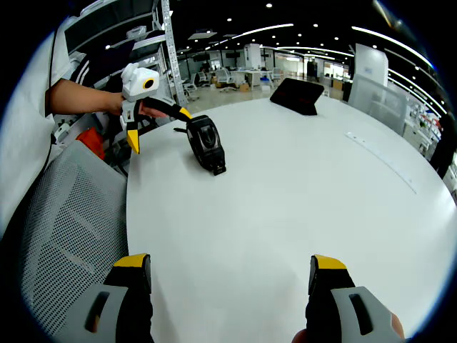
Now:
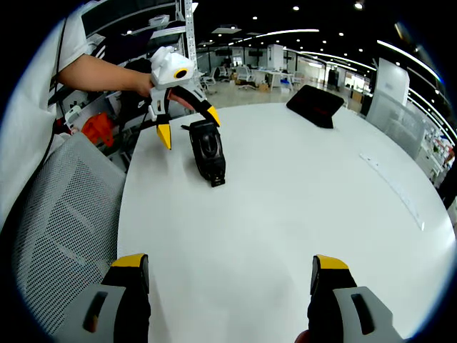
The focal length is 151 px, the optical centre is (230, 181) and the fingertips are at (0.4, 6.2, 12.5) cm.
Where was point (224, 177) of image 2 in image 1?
[225, 164]
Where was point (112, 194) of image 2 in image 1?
[115, 198]
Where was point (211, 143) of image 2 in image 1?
[210, 134]
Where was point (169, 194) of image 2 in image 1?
[173, 187]
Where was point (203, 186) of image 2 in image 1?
[205, 176]
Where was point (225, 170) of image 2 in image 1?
[224, 159]
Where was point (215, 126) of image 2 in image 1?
[210, 120]
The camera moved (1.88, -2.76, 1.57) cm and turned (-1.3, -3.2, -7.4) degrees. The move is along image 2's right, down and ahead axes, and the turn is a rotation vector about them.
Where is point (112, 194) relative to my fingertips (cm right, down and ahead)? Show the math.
In image 1: (115, 198)
Lens distortion: too large to triangulate
Estimated depth: about 23.5 cm
Right of the camera: about -23.7 cm
Down from the camera: about 2.7 cm
From the fingertips = (right, down, depth) - fingertips = (-23.7, 2.7, 23.5) - (0.4, 6.2, 12.5) = (-24.1, -3.5, 11.0) cm
Between the fingers? no
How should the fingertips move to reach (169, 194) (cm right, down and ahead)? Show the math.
In image 1: (173, 187)
Lens distortion: small
Corrected for the turn = (173, 187) rotated by (1.3, 3.2, 7.4) degrees = (182, 177)
Shift in y = 177 - 194 = -17 px
Pixels from centre = 177 - 181 = -4 px
Depth = (focal length * move down - pixels from centre * move ahead) / shift = (151 * (-2.76) - (-4) * 1.57) / (-17) = (-416.76 - (-6.28)) / (-17) = -410.48 / (-17) = 24.1 cm
Right of the camera: about -10.4 cm
Down from the camera: about 2.1 cm
From the fingertips = (right, down, depth) - fingertips = (-10.4, 2.1, 24.1) - (0.4, 6.2, 12.5) = (-10.8, -4.1, 11.6) cm
Between the fingers? no
